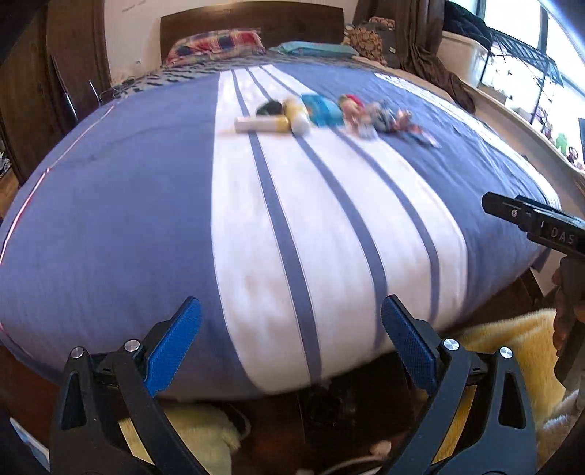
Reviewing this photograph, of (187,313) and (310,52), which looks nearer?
(187,313)

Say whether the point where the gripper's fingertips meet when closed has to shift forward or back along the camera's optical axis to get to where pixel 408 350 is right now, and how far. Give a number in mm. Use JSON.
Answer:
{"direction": "back", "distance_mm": 54}

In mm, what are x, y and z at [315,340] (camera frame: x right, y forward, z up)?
(14, 132, -67)

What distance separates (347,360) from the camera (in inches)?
5.96

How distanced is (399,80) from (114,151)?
1093mm

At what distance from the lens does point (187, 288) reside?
127mm

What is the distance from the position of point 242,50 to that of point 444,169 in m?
1.442

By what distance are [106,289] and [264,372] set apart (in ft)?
0.422

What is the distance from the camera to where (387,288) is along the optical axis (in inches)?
5.46

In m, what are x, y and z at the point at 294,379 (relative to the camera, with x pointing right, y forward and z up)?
(0.001, 0.147, -0.110)

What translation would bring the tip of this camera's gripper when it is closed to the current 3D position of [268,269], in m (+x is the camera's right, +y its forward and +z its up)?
(-0.015, 0.005, 0.014)

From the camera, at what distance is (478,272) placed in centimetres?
16.0

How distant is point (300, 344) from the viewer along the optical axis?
0.429 ft

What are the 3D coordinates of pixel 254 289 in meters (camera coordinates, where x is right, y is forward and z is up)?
(-0.023, 0.130, -0.032)

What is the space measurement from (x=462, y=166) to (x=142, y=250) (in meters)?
0.361

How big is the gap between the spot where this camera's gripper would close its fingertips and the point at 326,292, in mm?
20

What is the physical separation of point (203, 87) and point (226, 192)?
1.653 ft

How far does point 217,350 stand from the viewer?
12.1 centimetres

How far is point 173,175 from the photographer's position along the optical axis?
0.195 m

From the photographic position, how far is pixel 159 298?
0.399 feet

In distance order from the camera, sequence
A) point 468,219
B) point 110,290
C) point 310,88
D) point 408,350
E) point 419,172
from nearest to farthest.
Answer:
point 408,350 → point 110,290 → point 468,219 → point 419,172 → point 310,88

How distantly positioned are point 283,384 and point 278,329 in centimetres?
6.4

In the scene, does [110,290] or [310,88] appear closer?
[110,290]

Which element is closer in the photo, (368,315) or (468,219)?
(368,315)

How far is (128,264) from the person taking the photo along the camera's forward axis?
0.131 metres

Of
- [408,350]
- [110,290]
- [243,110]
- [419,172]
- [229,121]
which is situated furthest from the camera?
[243,110]

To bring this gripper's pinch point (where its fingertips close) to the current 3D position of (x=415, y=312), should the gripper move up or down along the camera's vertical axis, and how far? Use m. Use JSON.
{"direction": "down", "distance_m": 0.025}
